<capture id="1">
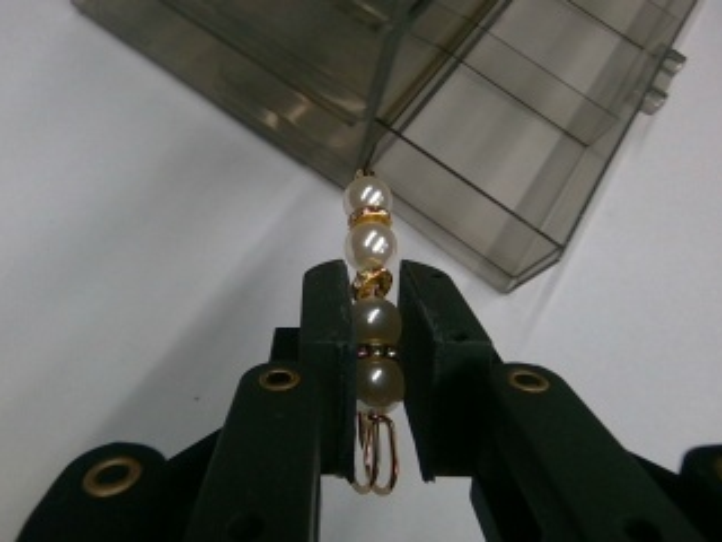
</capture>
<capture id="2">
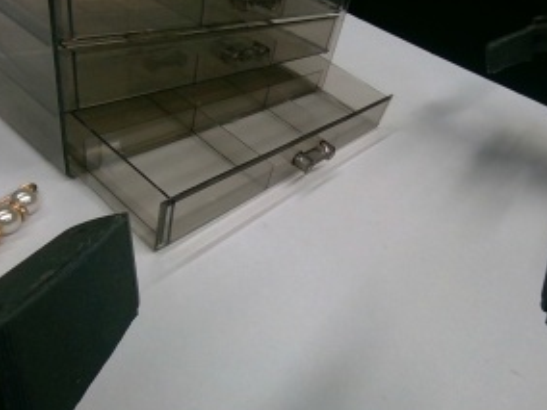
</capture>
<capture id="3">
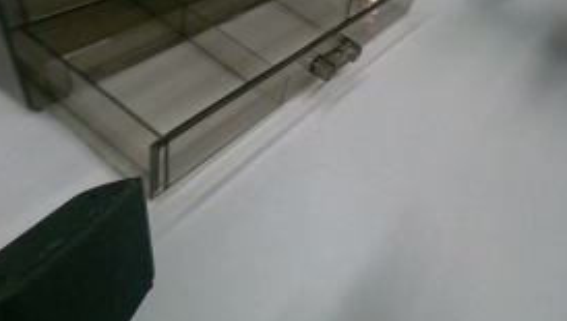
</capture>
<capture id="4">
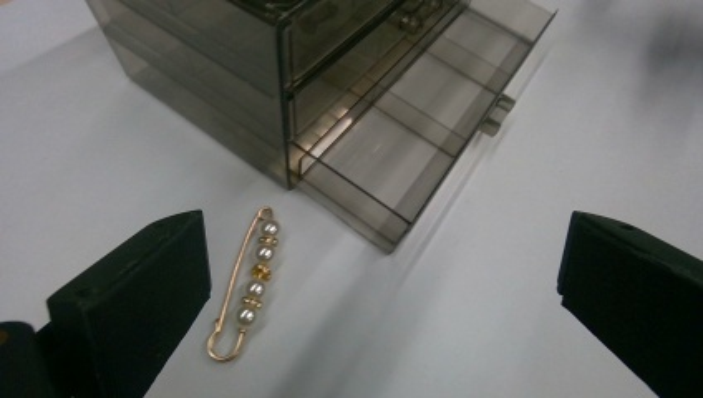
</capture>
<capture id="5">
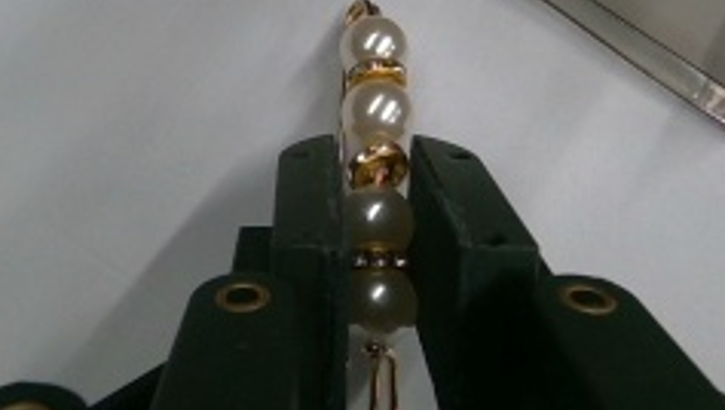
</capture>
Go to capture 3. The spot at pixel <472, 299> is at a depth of 17.0 centimeters.
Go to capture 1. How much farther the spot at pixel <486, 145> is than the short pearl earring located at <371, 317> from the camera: 10.3 centimeters.
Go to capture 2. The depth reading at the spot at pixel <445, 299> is 21.8 centimeters.
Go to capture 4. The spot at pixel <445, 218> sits 20.6 centimeters from the camera.
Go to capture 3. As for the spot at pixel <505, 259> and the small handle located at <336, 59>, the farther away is the small handle located at <336, 59>.
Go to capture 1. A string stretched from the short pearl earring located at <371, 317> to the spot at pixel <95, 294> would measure 10.0 centimeters.
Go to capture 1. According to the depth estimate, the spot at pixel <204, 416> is 14.1 centimeters from the camera.
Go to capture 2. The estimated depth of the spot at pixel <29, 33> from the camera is 18.4 centimeters.
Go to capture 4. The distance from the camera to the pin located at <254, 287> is 16.6 centimeters.
